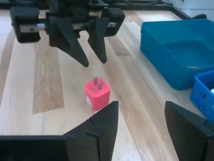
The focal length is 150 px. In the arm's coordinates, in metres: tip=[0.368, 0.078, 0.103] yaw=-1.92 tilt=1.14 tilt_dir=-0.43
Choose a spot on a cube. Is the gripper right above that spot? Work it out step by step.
Cube: at (96, 93)
Spot straight below the gripper: (121, 158)
Offset right in the picture ≈ -0.046 m
Offset up in the picture ≈ 0.078 m
Picture right, in the arm's axes = (cos(yaw), sin(yaw)) = (cos(-1.92), sin(-1.92)) = (-0.342, -0.940)
Picture up, in the arm's axes = (-sin(yaw), cos(yaw)) = (0.940, -0.342)
Move = offset right × picture right + offset up × picture up = -0.046 × (-0.342, -0.940) + 0.078 × (0.940, -0.342) = (0.089, 0.017) m
New position = tip + move = (0.368, 0.078) + (0.089, 0.017) = (0.457, 0.095) m
Length of the move = √(0.089² + 0.017²) = 0.091 m
Lined up (within 0.02 m)? 0.091 ≥ 0.02, so no
